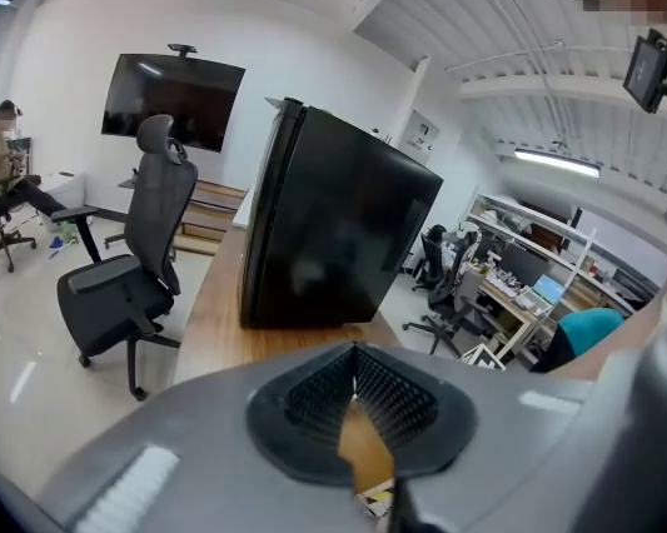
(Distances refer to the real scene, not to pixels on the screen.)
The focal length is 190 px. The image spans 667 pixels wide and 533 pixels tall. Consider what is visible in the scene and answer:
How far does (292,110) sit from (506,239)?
12.436ft

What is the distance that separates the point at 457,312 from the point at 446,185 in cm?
193.2

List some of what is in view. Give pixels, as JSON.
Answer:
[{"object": "dark screen", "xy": [174, 100]}, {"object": "office chair", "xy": [119, 278]}]

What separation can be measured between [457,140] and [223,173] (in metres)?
2.843

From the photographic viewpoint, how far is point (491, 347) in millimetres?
1726

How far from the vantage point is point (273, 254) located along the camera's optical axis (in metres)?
0.352

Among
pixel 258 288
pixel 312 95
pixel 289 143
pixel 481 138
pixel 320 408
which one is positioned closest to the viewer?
pixel 320 408

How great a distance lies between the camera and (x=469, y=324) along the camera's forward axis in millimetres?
1285

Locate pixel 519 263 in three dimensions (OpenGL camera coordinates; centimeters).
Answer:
(232.8, -0.6, -174.7)

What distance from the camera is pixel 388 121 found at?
170.7cm

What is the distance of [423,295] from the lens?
8.472 feet

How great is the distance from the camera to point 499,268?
198.4 centimetres

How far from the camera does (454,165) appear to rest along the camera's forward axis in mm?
2205

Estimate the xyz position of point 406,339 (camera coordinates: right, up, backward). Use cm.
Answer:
(67.6, -70.3, -166.3)

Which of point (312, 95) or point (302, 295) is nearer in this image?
point (302, 295)

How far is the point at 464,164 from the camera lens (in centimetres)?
224.6

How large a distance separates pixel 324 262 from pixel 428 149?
2310 mm

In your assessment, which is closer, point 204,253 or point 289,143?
point 289,143
